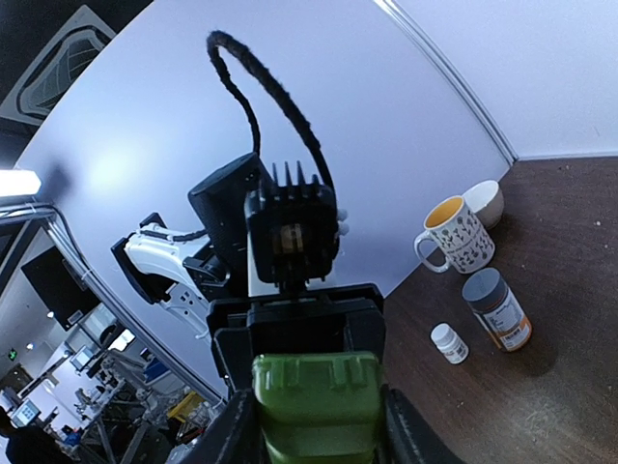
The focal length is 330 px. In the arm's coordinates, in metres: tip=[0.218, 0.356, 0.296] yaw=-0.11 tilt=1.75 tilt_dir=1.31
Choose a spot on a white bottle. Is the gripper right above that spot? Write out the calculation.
White bottle: pixel (445, 337)
Spot straight below the gripper: (319, 405)
Gap right in the image ≈ 0.034 m
Gap up in the image ≈ 0.283 m
Image right, in the arm's axes = (cos(yaw), sin(yaw)) = (cos(-0.11), sin(-0.11)) = (0.994, -0.110)
Image up, in the arm's axes = (-sin(yaw), cos(yaw)) = (0.110, 0.994)
Move = gap right × image right + gap up × image up = 0.034 × (0.994, -0.110) + 0.283 × (0.110, 0.994) = (0.065, 0.278) m
Target = tip + move = (0.218, 0.356) + (0.065, 0.278) = (0.283, 0.634) m
Distance to move = √(0.065² + 0.278²) = 0.285 m
Lined up (within 0.02 m)? 0.285 ≥ 0.02, so no
